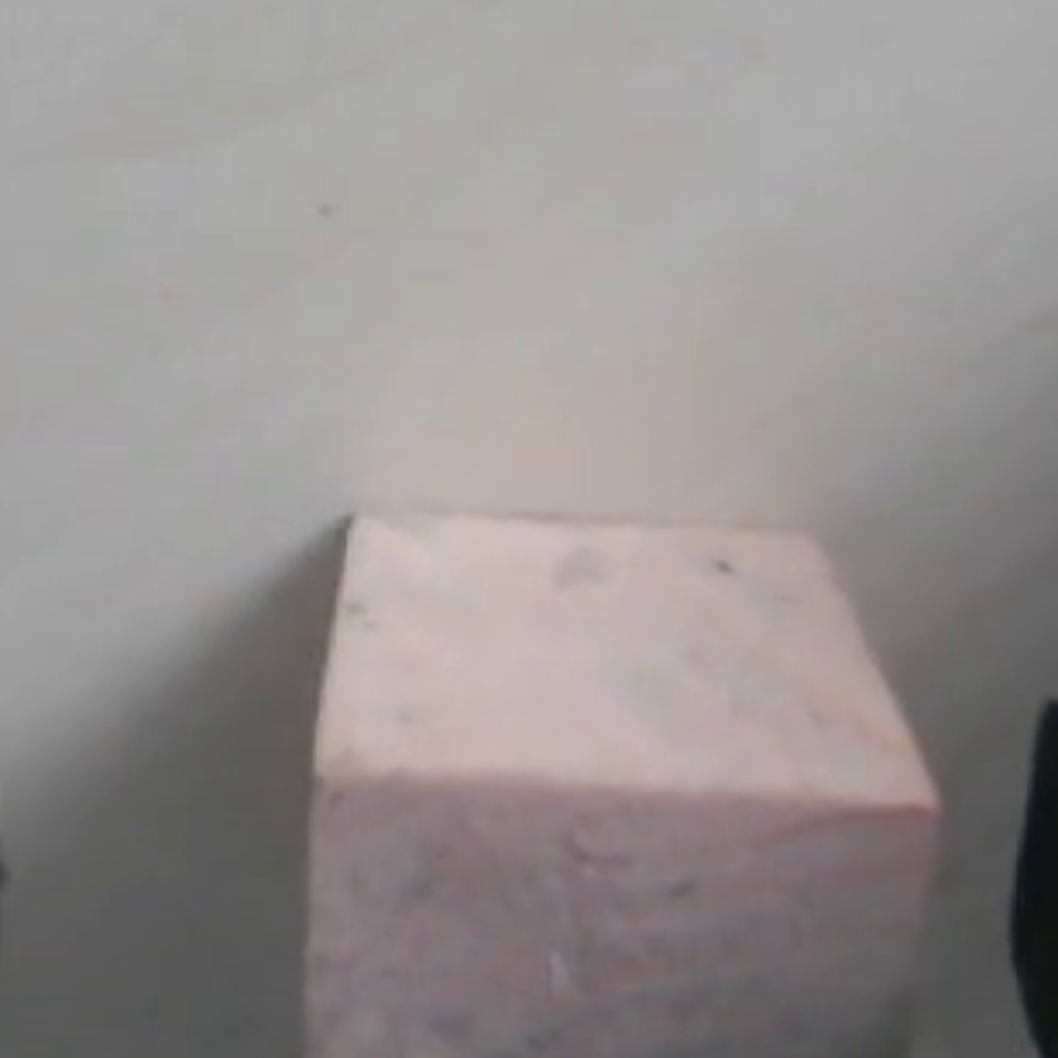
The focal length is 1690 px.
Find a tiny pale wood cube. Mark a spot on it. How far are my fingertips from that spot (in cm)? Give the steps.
Where the fingertips would meet: at (531, 821), depth: about 12.0 cm
Tiny pale wood cube: at (602, 863), depth: about 9.9 cm
Forward = object depth - fingertip depth = 9.9 - 12.0 = -2.1 cm
Right of the fingertips: about 0.4 cm
Down from the fingertips: about -0.3 cm
Distance = sqrt(forward^2 + right^2 + down^2) = sqrt((-2.1)^2 + 0.4^2 + (-0.3)^2) = 2.2 cm
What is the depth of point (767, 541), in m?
0.134
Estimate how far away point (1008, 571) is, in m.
0.138
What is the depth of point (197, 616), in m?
0.137
